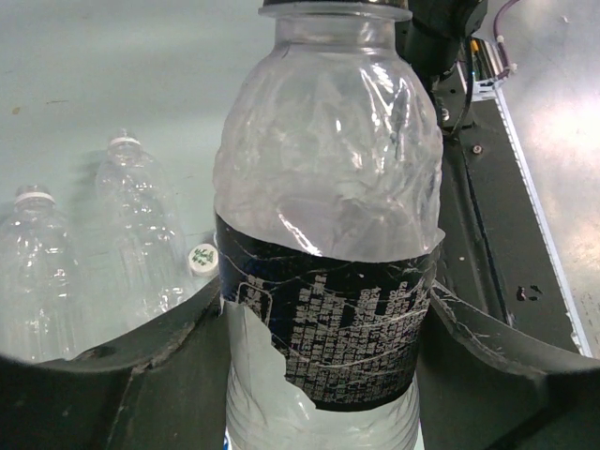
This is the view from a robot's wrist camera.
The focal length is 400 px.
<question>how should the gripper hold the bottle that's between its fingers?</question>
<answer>Grip it firmly enough not to slip but gently, since the thin plastic can dent easily.</answer>
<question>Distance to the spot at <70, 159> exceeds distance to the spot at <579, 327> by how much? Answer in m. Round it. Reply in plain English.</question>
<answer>That's about 0.11 m.</answer>
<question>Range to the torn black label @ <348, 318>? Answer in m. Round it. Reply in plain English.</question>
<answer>0.09 m, roughly.</answer>
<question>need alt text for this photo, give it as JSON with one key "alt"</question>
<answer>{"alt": "A robot gripper holds a clear plastic bottle with a torn black label, with two more clear bottles on the pale surface behind it."}</answer>
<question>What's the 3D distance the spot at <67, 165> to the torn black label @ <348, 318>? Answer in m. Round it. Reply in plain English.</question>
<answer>roughly 0.45 m</answer>
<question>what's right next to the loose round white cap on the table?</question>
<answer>A clear plastic bottle lies just to the left of the cap.</answer>
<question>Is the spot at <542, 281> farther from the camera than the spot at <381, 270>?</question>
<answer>yep</answer>
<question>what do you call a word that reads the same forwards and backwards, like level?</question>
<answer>It's called a palindrome.</answer>
